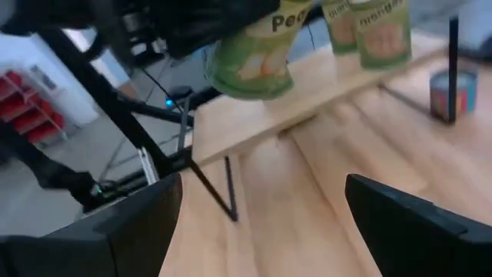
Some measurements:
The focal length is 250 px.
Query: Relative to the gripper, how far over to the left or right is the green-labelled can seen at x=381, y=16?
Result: Right: 16.0 cm
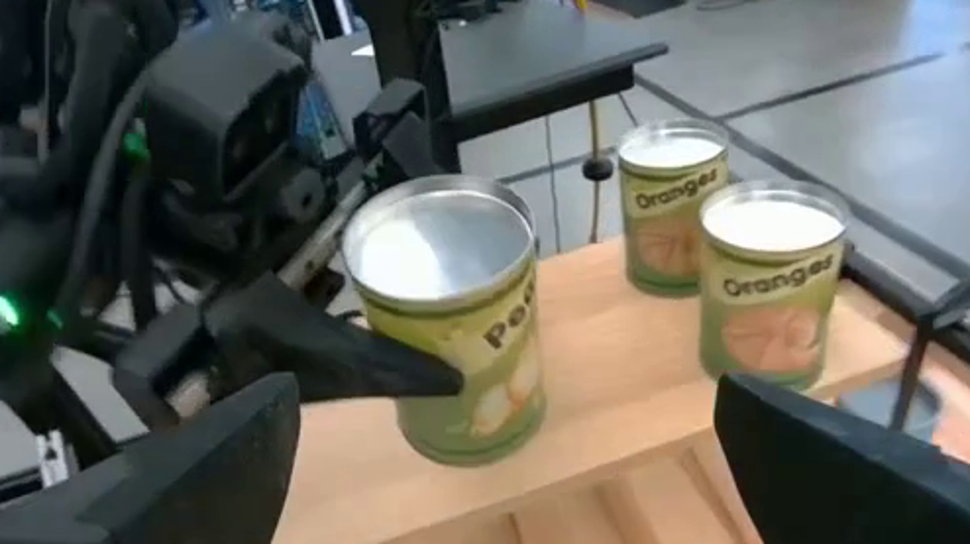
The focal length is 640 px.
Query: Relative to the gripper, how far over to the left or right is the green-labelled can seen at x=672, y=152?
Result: Right: 12.1 cm
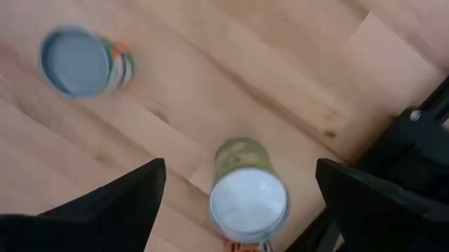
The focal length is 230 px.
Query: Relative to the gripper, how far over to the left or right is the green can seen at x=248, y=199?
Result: Right: 1.0 cm
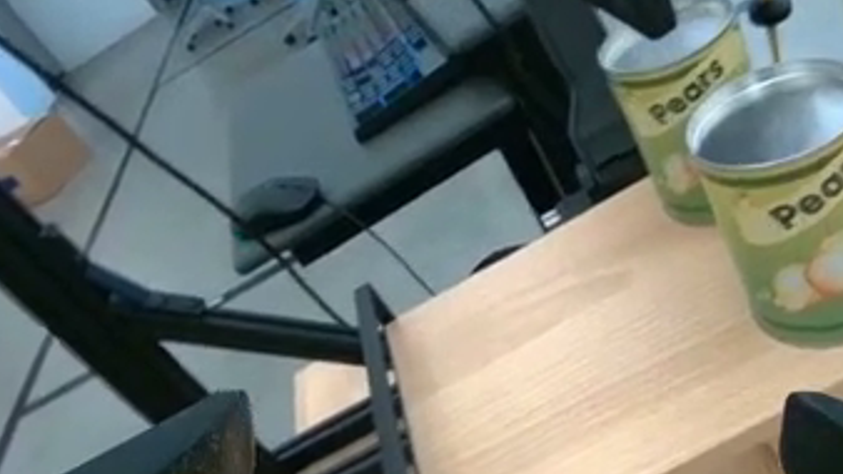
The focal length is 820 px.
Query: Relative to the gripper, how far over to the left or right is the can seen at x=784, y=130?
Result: Right: 11.1 cm
